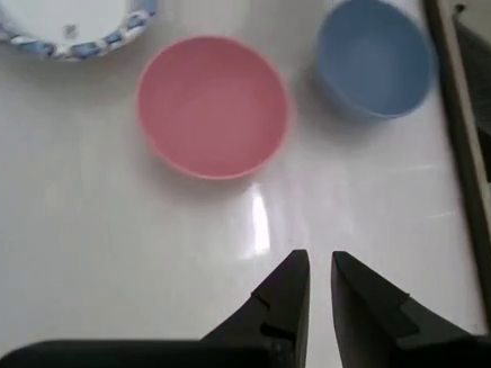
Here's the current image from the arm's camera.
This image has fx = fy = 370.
TCP correction for the patterned bowl at <62, 29> (m; count right and up as positive) = (-0.244, +0.094)
the pink bowl at <213, 96> lateral offset from the jaws (m; positive means right) = -0.088
remaining stroke from fingertips to the pink bowl at <213, 96> (m) = 0.334
the patterned bowl at <62, 29> distance along gripper axis (m) = 0.331
